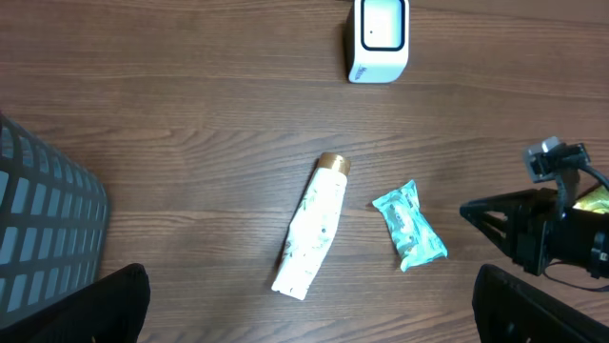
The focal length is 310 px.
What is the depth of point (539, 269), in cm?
31.1
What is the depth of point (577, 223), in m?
0.30
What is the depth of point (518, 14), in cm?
61.8
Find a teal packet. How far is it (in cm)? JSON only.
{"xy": [420, 246], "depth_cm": 46.8}
